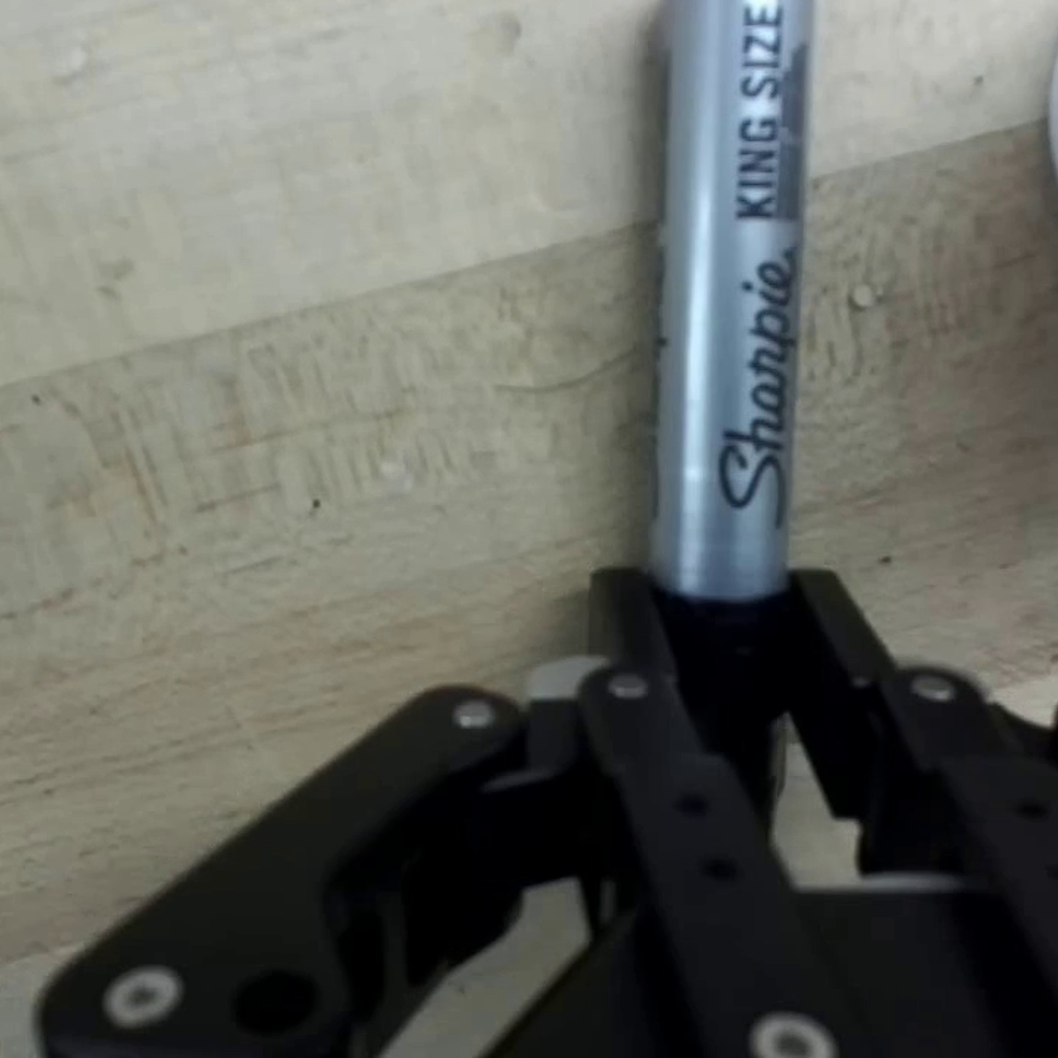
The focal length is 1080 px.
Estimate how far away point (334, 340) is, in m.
0.167
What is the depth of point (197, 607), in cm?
17.4
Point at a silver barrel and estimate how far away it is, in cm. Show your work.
Location: (711, 545)
Edges: (660, 298), (799, 301)
Size in pixels = √((799 − 660)² + (301 − 298)²) = 139 px
True size ≈ 2.0 cm
Depth = focal length × true size ÷ size in pixels = 1080 × 2.0 ÷ 139 = 15.5 cm
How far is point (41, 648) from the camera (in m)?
0.173
